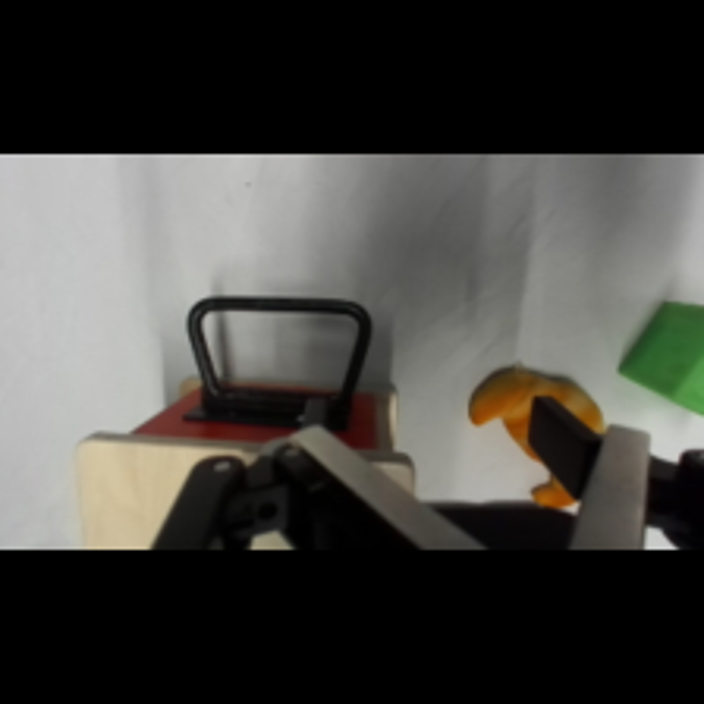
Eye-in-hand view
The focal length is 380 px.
Prompt: Figure out whether the point at [39, 495] or the point at [410, 259] is nearer the camera.
Response: The point at [410, 259].

Prompt: For my depth test, please say which of the point at [20, 479] and the point at [422, 262] is the farther object.
Response: The point at [20, 479].

Prompt: What is the depth value of the point at [300, 334]?
Response: 0.264 metres.

Prompt: Okay, the point at [542, 438] versus the point at [598, 491]: which one's closer to the camera?
Response: The point at [598, 491].

